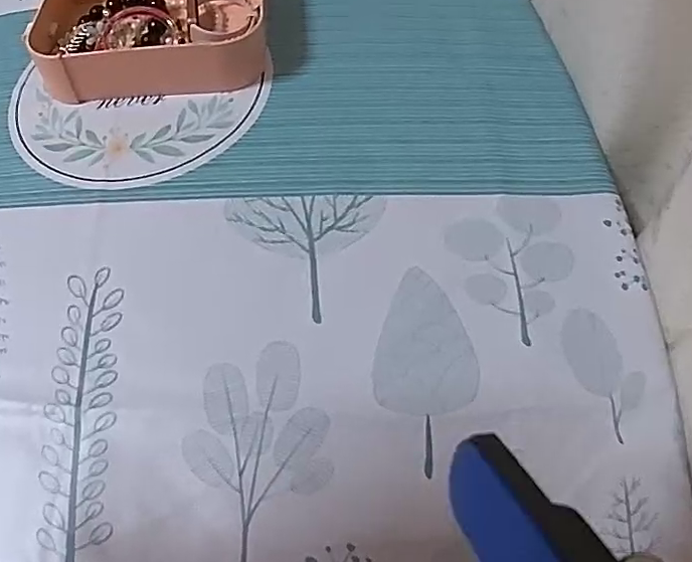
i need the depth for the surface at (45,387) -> About 31.1 centimetres
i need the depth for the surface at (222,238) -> About 36.3 centimetres
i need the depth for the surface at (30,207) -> About 36.7 centimetres
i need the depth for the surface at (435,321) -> About 34.5 centimetres
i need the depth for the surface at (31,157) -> About 38.7 centimetres
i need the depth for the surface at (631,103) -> About 38.0 centimetres
